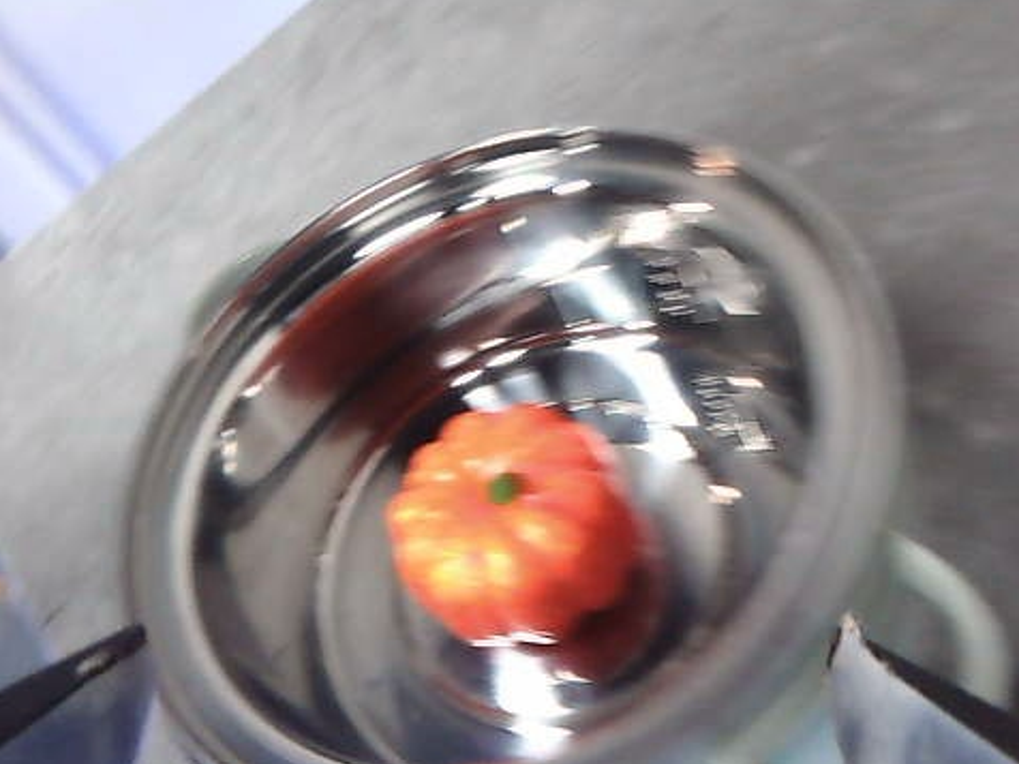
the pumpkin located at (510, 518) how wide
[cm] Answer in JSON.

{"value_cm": 7.8}

